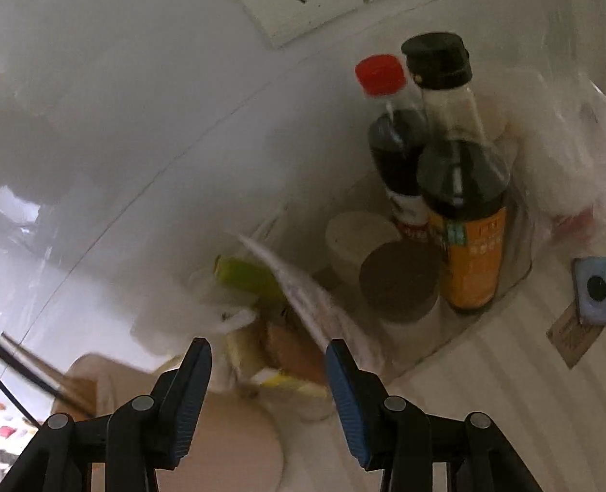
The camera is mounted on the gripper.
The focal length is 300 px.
Let me know the depth of the pale striped counter @ 488,377. No need to be exact.
Answer:
19 centimetres
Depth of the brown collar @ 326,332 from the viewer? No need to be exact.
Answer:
not in this picture
So how far away from us is point 271,482 in this picture? No need to be exact.
Answer:
20 centimetres
